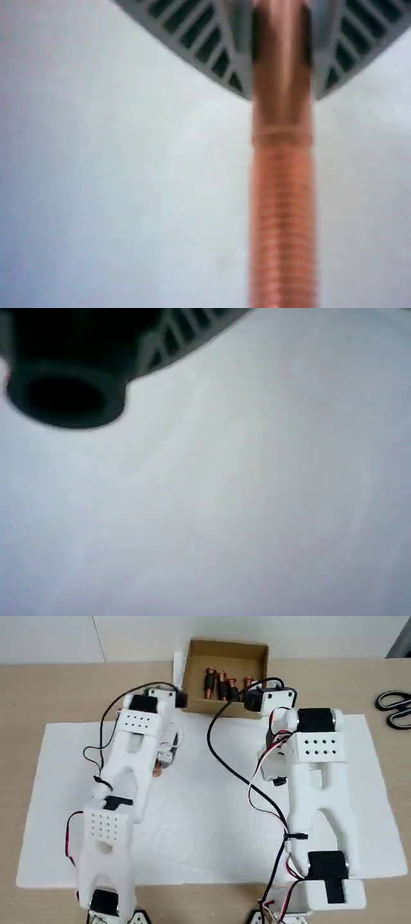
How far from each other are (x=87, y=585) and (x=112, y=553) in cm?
4.4

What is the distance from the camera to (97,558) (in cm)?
25.6

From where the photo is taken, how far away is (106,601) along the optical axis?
0.271 meters

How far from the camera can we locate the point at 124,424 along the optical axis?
0.219 m

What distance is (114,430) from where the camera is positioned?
0.723ft

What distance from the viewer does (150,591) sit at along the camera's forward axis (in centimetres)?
26.8

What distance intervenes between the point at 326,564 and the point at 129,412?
211 mm

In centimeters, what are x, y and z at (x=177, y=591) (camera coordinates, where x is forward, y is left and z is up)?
(26.8, 3.2, -12.0)

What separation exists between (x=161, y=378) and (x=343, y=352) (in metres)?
0.129

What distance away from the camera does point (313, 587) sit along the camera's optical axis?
0.266 meters

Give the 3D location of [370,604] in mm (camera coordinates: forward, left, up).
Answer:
(272, -149, -134)

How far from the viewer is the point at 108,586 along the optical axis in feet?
0.874

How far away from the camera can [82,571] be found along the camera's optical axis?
0.261 meters

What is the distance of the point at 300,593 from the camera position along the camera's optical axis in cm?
26.8

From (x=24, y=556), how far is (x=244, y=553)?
0.194 metres

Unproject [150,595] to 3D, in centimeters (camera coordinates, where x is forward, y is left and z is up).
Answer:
(27.0, 5.8, -12.4)
